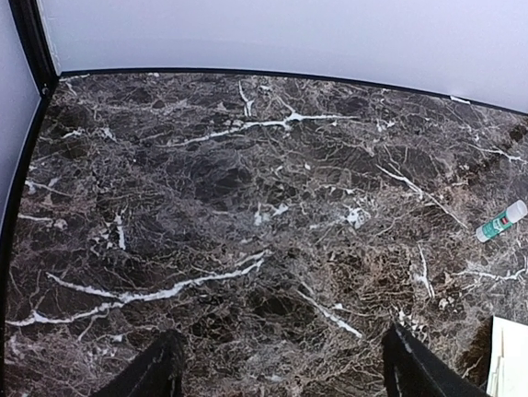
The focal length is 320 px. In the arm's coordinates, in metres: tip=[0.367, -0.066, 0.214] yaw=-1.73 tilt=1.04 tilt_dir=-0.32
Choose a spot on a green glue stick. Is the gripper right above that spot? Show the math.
Green glue stick: pixel (517, 210)
Spot straight below the gripper: (228, 359)
Error right in the picture ≈ 0.353 m
Error up in the picture ≈ 0.142 m
Picture right, in the arm's axes = (cos(yaw), sin(yaw)) = (cos(-1.73), sin(-1.73)) = (-0.159, -0.987)
Picture up, in the arm's axes = (-sin(yaw), cos(yaw)) = (0.987, -0.159)
Move = error right × picture right + error up × picture up = 0.353 × (-0.159, -0.987) + 0.142 × (0.987, -0.159) = (0.084, -0.371) m
New position = tip + move = (0.367, -0.066) + (0.084, -0.371) = (0.451, -0.437) m
Length of the move = √(0.084² + (-0.371)²) = 0.380 m
Lined up (within 0.02 m)? 0.380 ≥ 0.02, so no
